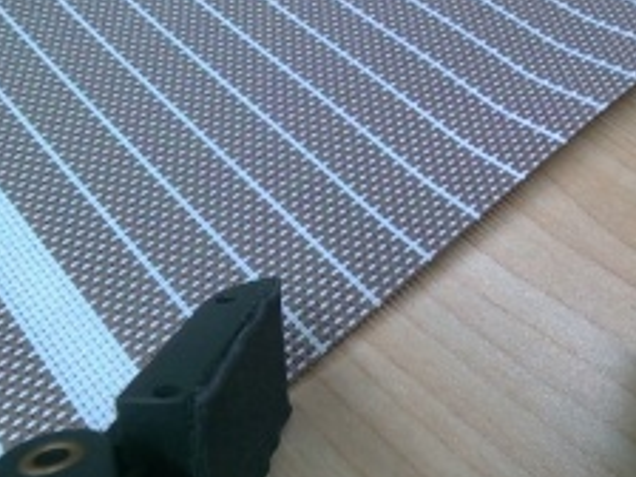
Give me the range from the camera to point 237,268. Tell me briefly.
Estimated at 0.142 m.
Find the difference in distance from the camera, point 211,55 versus point 609,231. Answer in a sentence.
The gap is 0.050 m.
Check which of point 347,319 and point 560,21 is farther from the camera. Answer in a sentence.
Point 560,21 is further.
How far does point 132,259 lie from the point of view of this shot? Tell me briefly.
Looks like 0.147 m.
What's the distance from my viewpoint to point 18,421? Tell me briefly.
0.130 m or so.
Estimate the true distance between point 132,259 and point 237,268. Tell me briefly.
About 0.024 m, straight-line.
